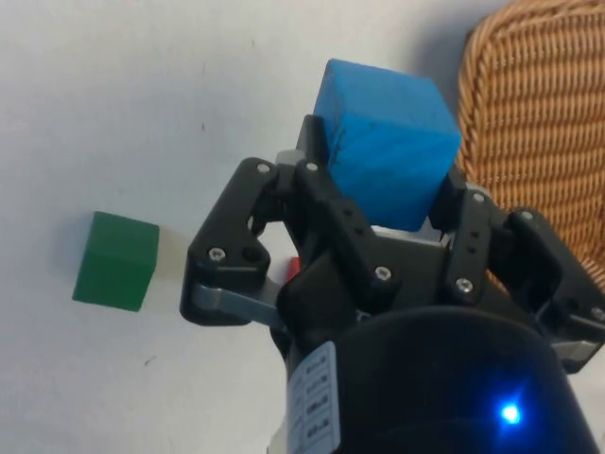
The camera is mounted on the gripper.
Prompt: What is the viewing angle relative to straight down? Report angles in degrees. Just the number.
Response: 36

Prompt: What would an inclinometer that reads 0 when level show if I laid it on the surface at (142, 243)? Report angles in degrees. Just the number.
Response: 89

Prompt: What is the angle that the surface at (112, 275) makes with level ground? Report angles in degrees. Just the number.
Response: 0

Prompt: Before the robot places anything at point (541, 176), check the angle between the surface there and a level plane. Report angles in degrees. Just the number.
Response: 1

